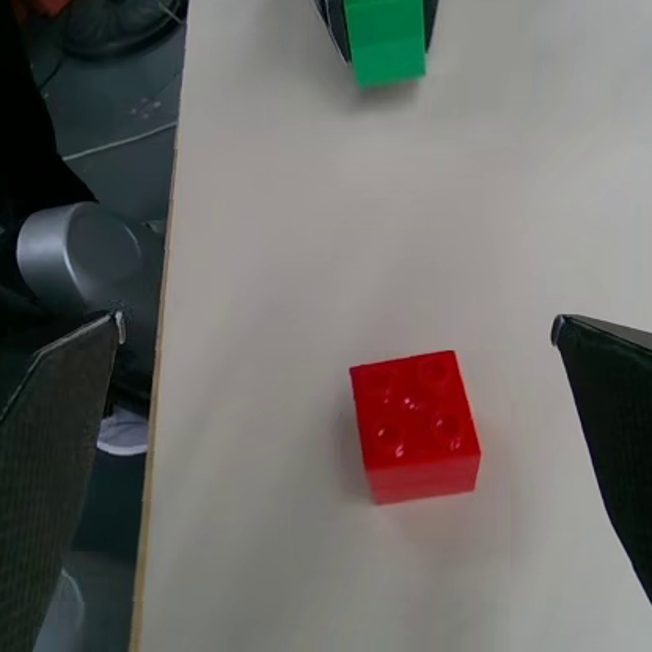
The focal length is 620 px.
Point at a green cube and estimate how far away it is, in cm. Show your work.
Position in the image: (384, 8)
Opposite edges: (348, 27), (423, 16)
Apparent size = sqrt((423 - 348)^2 + (27 - 16)^2) = 76 px
Physical size ≈ 3.3 cm
Depth = focal length * physical size / apparent size = 620 * 3.3 / 76 = 26.9 cm
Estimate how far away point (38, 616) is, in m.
0.069
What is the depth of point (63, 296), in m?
0.381
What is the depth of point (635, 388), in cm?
7.9
